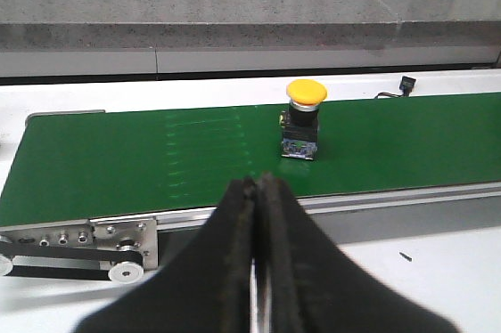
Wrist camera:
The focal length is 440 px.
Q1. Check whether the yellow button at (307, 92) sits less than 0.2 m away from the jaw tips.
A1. no

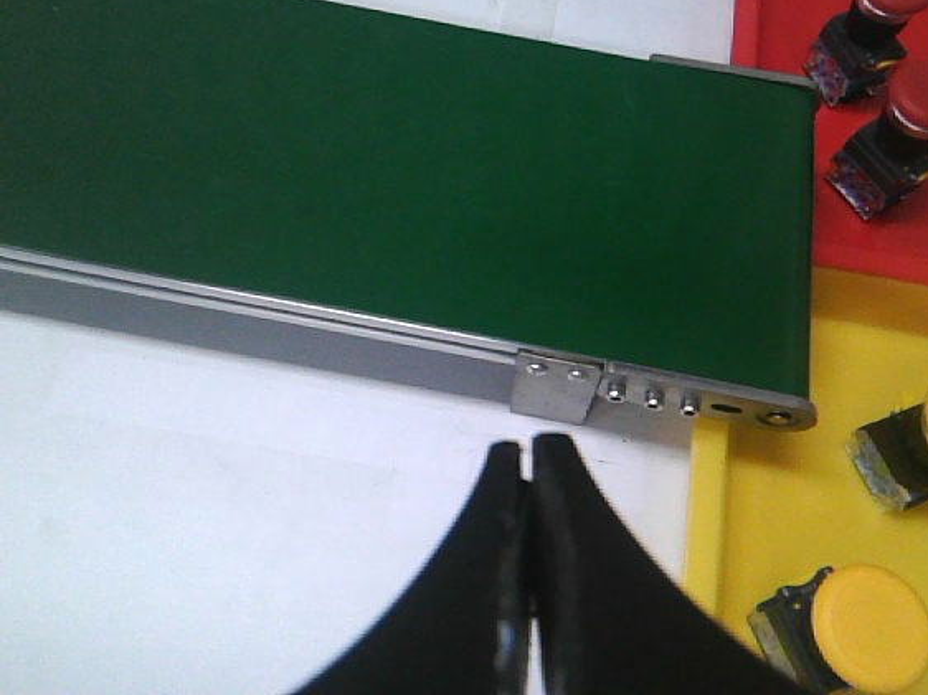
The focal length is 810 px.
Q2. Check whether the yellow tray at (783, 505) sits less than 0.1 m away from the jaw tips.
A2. no

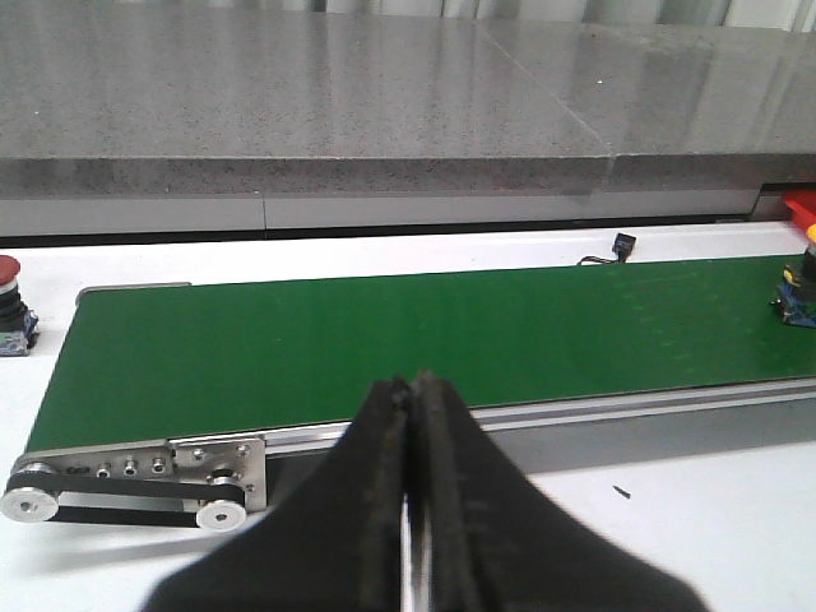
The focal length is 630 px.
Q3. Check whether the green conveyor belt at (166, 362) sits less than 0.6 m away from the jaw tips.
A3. yes

